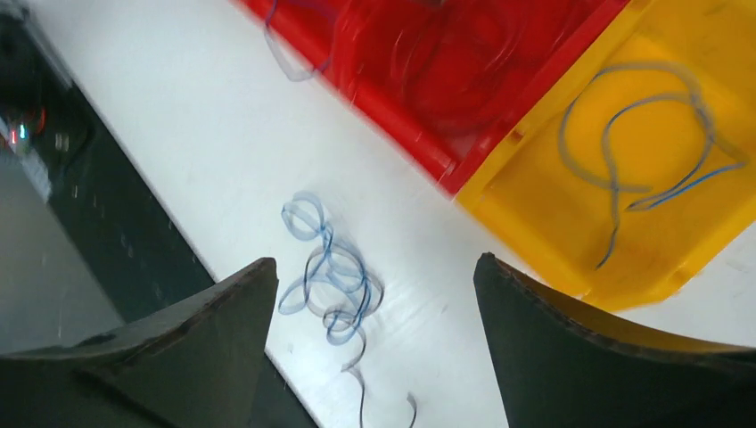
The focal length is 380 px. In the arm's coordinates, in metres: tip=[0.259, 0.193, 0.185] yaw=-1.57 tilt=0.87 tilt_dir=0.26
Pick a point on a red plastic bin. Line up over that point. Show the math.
Red plastic bin: pixel (447, 69)
Spot straight below the gripper: (436, 227)
Gap right in the picture: about 0.010 m
Gap up in the picture: about 0.126 m
Picture right, in the arm's axes = (cos(yaw), sin(yaw)) = (cos(-1.57), sin(-1.57)) = (0.001, -1.000)
Picture up, in the arm's axes = (-sin(yaw), cos(yaw)) = (1.000, 0.001)
Move = gap right * picture right + gap up * picture up = 0.010 * (0.001, -1.000) + 0.126 * (1.000, 0.001) = (0.126, -0.010) m
Goal = tip + move = (0.259, 0.193) + (0.126, -0.010) = (0.385, 0.183) m
Length of the move = sqrt(0.126^2 + (-0.010)^2) = 0.126 m
Lined up to begin with (within 0.02 m)? 0.126 >= 0.02, so no
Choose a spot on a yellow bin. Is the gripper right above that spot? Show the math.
Yellow bin: pixel (539, 205)
Spot straight below the gripper: (436, 227)
Gap right in the picture: about 0.078 m
Gap up in the picture: about 0.019 m
Picture right, in the arm's axes = (cos(yaw), sin(yaw)) = (cos(-1.57), sin(-1.57)) = (0.001, -1.000)
Picture up, in the arm's axes = (-sin(yaw), cos(yaw)) = (1.000, 0.001)
Move = gap right * picture right + gap up * picture up = 0.078 * (0.001, -1.000) + 0.019 * (1.000, 0.001) = (0.019, -0.078) m
Goal = tip + move = (0.259, 0.193) + (0.019, -0.078) = (0.278, 0.115) m
Length of the move = sqrt(0.019^2 + (-0.078)^2) = 0.080 m
Lined up (within 0.02 m)? 0.080 >= 0.02, so no
